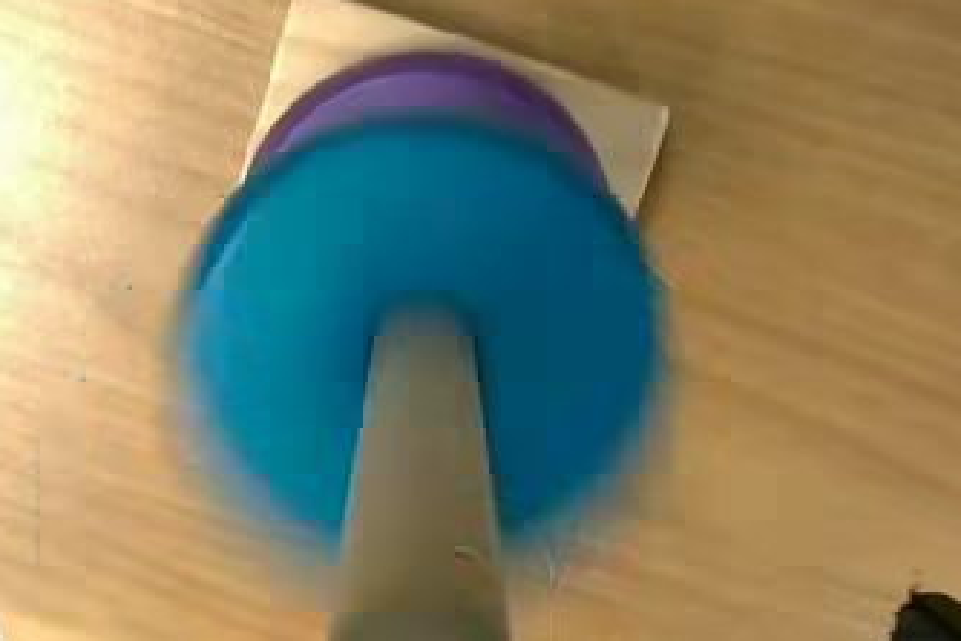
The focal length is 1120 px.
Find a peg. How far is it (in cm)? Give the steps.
Location: (421, 536)
Opposite edges: (346, 536), (496, 536)
Size in the image = 496 - 346 = 150 px
True size: about 1.3 cm
Depth = focal length * true size / size in the image = 1120 * 1.3 / 150 = 9.7 cm
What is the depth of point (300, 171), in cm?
15.8
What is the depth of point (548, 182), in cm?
16.0
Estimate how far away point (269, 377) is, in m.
0.159
